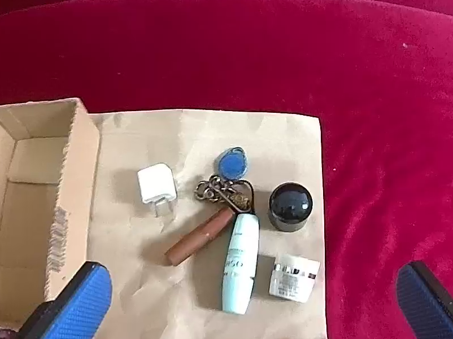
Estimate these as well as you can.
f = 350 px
Input: which way does the brown paper seen at column 172, row 315 move in the image to get to the white charger, up or down?
Output: Up
Input: Does the white charger measure narrower than 0.05 metres?
Output: Yes
Input: To be horizontally centred in the wrist-camera photo, does the white charger need to move right or left?
Output: Right
